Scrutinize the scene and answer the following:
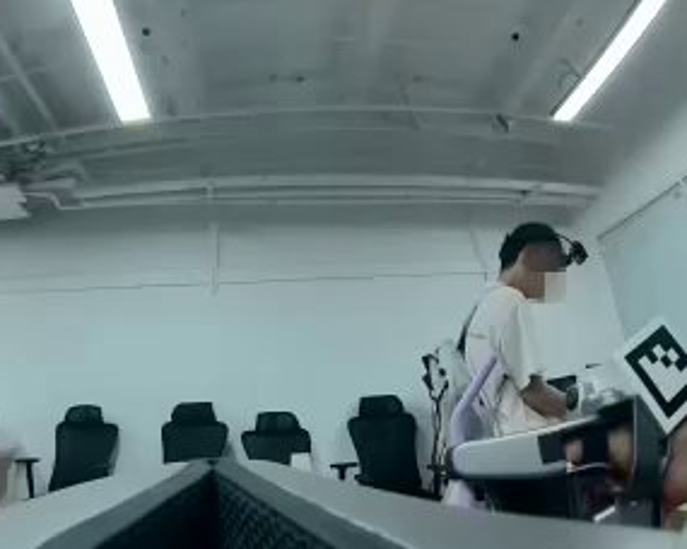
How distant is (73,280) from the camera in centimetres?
249.7

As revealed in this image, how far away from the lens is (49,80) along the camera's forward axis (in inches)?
77.31

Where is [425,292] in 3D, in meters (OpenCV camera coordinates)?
(0.721, 0.156, 3.356)

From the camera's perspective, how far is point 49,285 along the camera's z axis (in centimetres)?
241.4

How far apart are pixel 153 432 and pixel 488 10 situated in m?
4.247

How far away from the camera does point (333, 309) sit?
3062 millimetres

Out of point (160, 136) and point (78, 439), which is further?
point (160, 136)

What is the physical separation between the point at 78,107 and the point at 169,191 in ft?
3.686

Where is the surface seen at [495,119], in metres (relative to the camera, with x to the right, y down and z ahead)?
(1.553, -1.487, 3.596)

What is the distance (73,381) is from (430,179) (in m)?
3.326

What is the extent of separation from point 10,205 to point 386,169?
3.543 metres

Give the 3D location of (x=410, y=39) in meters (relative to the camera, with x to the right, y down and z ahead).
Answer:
(0.671, -1.929, 2.899)

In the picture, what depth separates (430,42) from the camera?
9.690ft

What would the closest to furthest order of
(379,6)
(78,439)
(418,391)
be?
(78,439), (379,6), (418,391)

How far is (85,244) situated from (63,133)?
1.146 meters

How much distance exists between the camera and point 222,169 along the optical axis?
323.5cm

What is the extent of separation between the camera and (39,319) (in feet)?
7.514

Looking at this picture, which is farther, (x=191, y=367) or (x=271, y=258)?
(x=271, y=258)

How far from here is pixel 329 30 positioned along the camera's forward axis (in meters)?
2.594

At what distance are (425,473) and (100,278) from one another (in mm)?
3073

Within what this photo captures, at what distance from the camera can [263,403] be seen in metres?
2.639

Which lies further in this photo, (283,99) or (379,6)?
(283,99)

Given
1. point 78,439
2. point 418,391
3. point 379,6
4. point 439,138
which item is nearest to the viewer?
point 78,439
